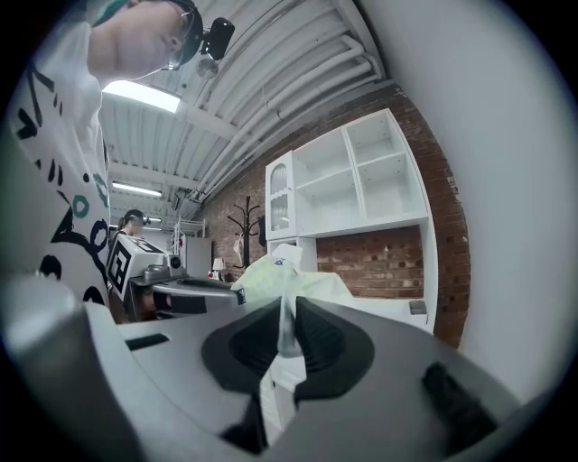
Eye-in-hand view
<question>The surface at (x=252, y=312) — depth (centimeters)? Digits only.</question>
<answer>7.6</answer>
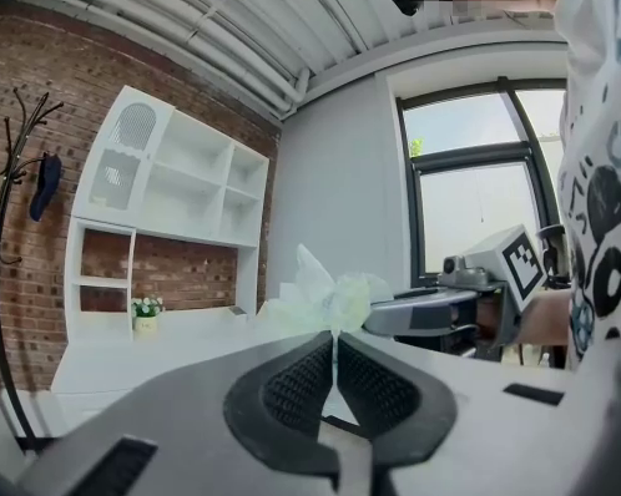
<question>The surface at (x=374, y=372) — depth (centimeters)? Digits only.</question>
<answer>7.0</answer>
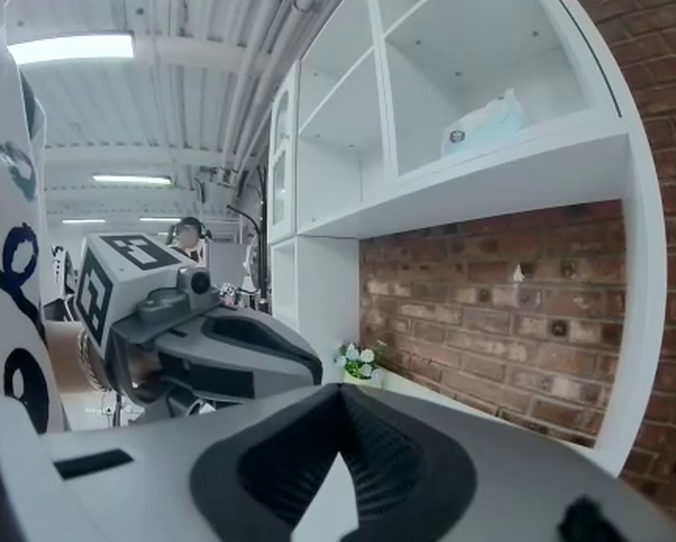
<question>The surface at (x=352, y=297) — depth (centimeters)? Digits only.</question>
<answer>80.2</answer>
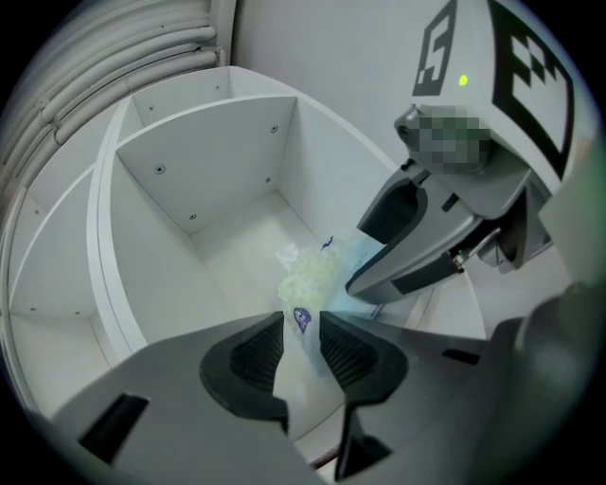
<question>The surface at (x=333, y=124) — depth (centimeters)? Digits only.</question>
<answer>16.9</answer>
